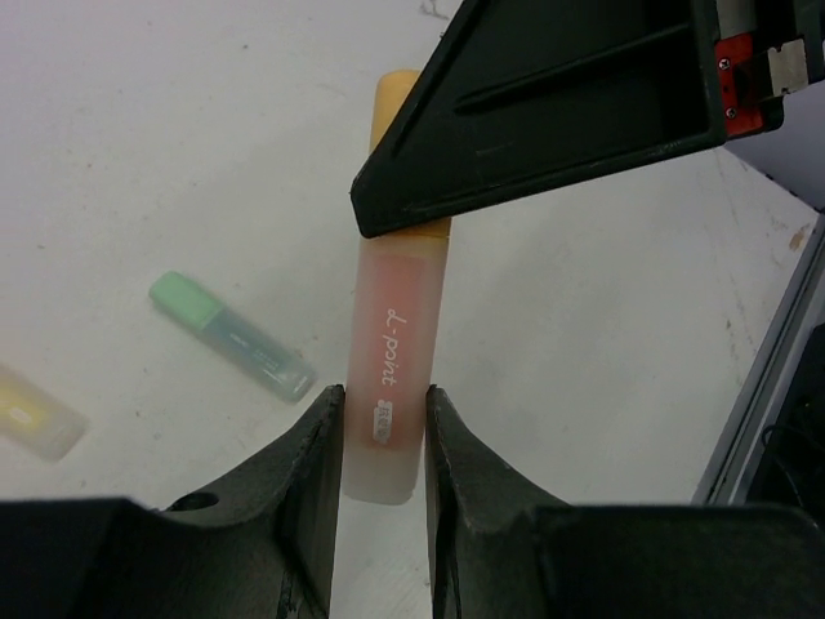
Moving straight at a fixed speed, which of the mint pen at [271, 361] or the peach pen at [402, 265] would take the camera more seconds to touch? the mint pen
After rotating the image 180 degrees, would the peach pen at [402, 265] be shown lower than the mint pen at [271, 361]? yes
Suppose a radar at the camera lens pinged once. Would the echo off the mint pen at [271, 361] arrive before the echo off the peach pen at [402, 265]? no
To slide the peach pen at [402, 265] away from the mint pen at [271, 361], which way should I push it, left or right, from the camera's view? right
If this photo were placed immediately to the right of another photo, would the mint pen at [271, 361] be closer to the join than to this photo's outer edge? yes
